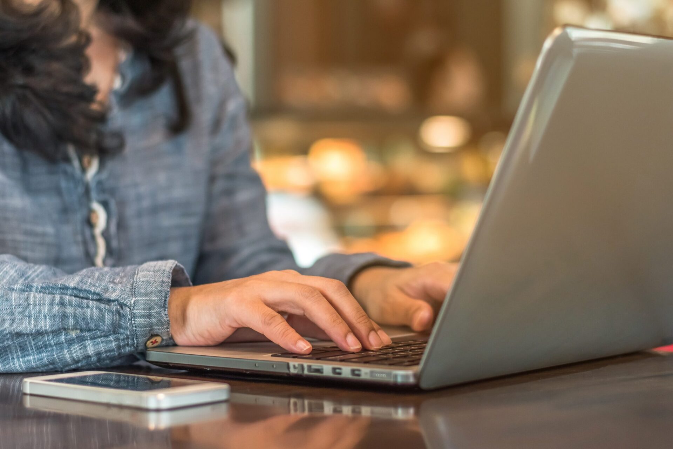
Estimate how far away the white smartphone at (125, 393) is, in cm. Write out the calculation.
Edges: (23, 380), (227, 399)
True span parallel to the image plane ≈ 12.5 cm
Span in pixels = sqrt((227 - 23)^2 + (399 - 380)^2) = 205 px
Focal length ≈ 1520 px
Depth = focal length * true span / span in pixels = 1520 * 12.5 / 205 = 92.7 cm
